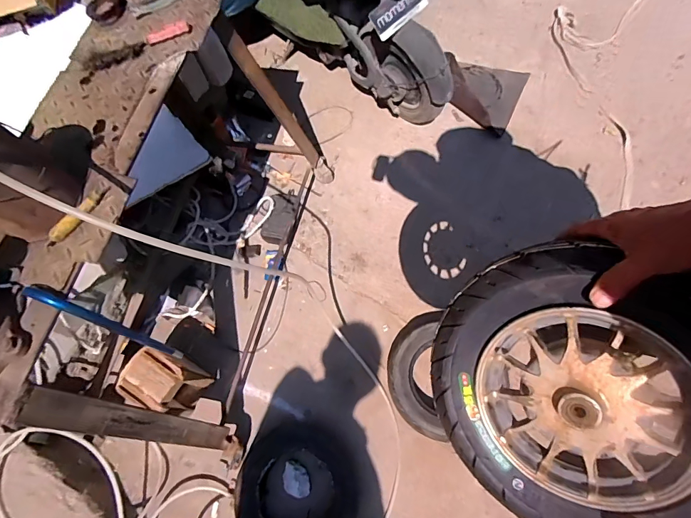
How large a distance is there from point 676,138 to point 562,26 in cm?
65.0

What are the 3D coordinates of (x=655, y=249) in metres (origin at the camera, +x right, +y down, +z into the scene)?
(0.284, -0.009, 0.366)

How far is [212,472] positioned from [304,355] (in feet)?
1.340

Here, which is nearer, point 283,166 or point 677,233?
point 677,233

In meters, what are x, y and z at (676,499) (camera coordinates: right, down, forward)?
(0.316, 0.230, 0.381)

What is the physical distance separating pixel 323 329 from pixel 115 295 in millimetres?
638

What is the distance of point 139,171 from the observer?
1078mm

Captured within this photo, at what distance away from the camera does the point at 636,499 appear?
0.406 meters

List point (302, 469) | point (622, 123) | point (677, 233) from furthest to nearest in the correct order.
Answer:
point (622, 123) → point (302, 469) → point (677, 233)

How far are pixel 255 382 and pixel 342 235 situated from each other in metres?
0.553

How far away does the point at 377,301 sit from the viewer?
50.40 inches

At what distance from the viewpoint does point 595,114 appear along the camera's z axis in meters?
1.483

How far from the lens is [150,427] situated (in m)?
0.818

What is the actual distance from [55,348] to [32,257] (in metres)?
0.647

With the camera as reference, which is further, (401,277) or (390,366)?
(401,277)

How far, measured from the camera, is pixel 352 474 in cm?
109.0

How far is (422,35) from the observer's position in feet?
3.902

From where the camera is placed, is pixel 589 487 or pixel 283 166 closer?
pixel 589 487

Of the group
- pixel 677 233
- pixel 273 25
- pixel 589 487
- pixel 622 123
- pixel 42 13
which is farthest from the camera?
pixel 273 25

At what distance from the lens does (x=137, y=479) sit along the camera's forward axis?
45.77 inches

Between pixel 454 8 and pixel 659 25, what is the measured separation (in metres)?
0.813

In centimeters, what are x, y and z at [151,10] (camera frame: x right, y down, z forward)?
(-41.3, -53.0, 84.9)

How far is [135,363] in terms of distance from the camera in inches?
42.17
